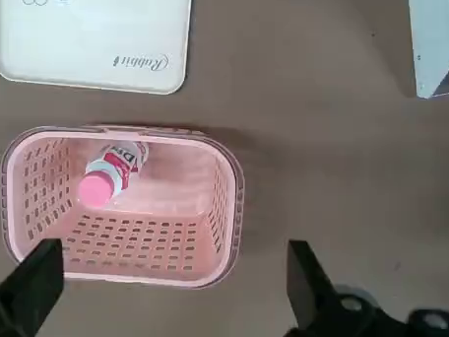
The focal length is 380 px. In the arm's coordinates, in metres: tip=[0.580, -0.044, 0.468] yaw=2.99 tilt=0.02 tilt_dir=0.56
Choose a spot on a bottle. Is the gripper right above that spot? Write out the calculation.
Bottle: pixel (120, 161)
Going straight down, the gripper lands at: (202, 112)
Error right in the image ≈ -0.102 m
Error up in the image ≈ -0.046 m
Image right, in the arm's axes = (cos(yaw), sin(yaw)) = (cos(2.99), sin(2.99)) = (-0.989, 0.151)
Image up, in the arm's axes = (-sin(yaw), cos(yaw)) = (-0.151, -0.989)
Move = error right * image right + error up * image up = -0.102 * (-0.989, 0.151) + (-0.046) * (-0.151, -0.989) = (0.108, 0.030) m
Target = tip + move = (0.580, -0.044) + (0.108, 0.030) = (0.688, -0.014) m
Distance to move = sqrt(0.108^2 + 0.030^2) = 0.112 m
Lined up (within 0.02 m)? 0.112 >= 0.02, so no
